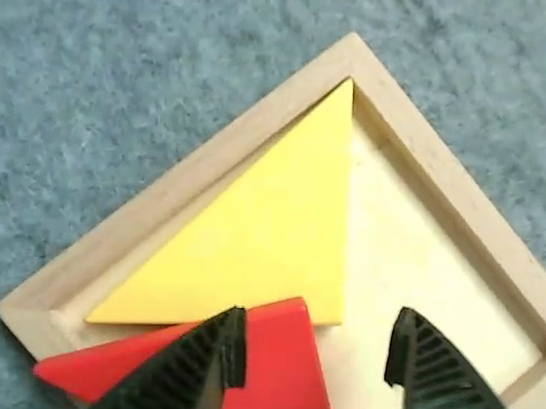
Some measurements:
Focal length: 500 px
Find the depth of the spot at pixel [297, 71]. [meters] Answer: 0.140 m or so.
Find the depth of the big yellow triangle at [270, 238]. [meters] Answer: About 0.135 m from the camera.
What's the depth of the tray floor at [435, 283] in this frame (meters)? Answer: It's roughly 0.145 m from the lens.
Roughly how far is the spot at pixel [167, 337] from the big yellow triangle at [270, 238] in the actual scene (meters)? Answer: Around 0.037 m, point to point.
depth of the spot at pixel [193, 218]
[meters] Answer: Somewhere near 0.135 m.
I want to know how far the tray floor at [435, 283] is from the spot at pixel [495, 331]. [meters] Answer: Somewhere around 0.023 m.
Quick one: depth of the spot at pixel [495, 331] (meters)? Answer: The spot at pixel [495, 331] sits about 0.145 m away.
